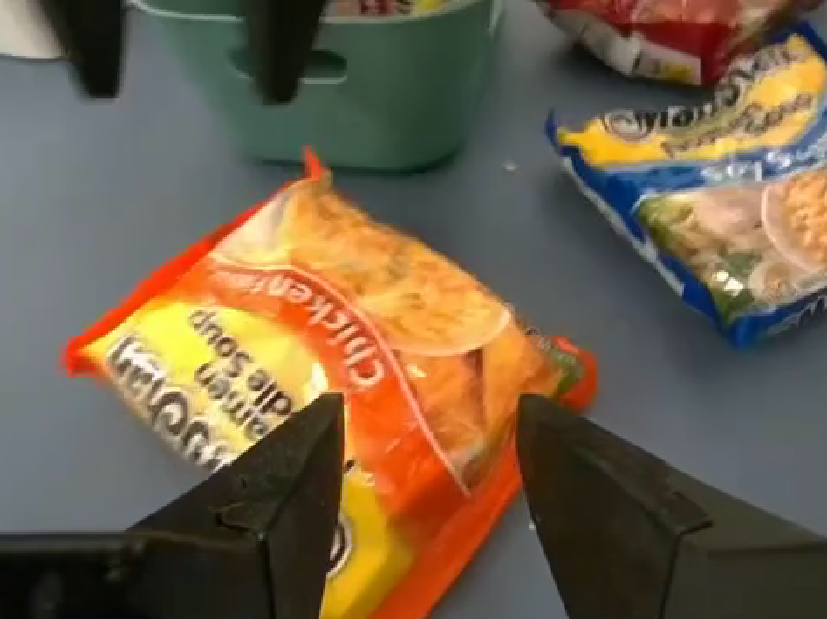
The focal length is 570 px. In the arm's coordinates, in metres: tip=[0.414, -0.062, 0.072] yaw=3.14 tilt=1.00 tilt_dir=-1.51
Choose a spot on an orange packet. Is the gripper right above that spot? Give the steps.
Orange packet: at (339, 349)
Going straight down, the gripper lands at: (436, 500)
Gap right in the image ≈ -0.025 m
Gap up in the image ≈ 0.039 m
Image right, in the arm's axes = (cos(yaw), sin(yaw)) = (cos(3.14), sin(3.14)) = (-1.000, 0.002)
Image up, in the arm's axes = (-sin(yaw), cos(yaw)) = (-0.002, -1.000)
Move = gap right × image right + gap up × image up = -0.025 × (-1.000, 0.002) + 0.039 × (-0.002, -1.000) = (0.025, -0.039) m
Target = tip + move = (0.414, -0.062) + (0.025, -0.039) = (0.439, -0.101) m
Length of the move = √(0.025² + (-0.039)²) = 0.046 m
Lined up (within 0.02 m)? 0.046 ≥ 0.02, so no
